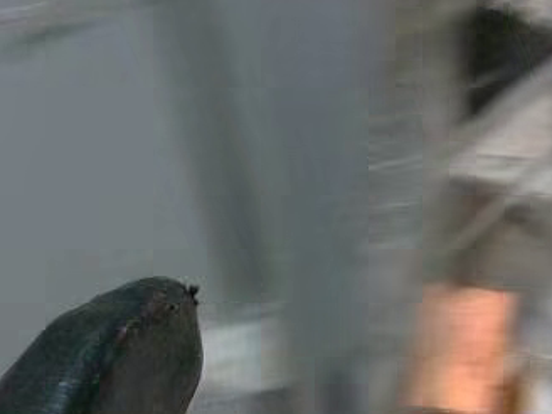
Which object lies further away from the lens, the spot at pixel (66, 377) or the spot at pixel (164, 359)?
The spot at pixel (164, 359)

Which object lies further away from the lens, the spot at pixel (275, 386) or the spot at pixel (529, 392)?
The spot at pixel (529, 392)

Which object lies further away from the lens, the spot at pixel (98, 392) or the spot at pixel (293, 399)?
The spot at pixel (293, 399)

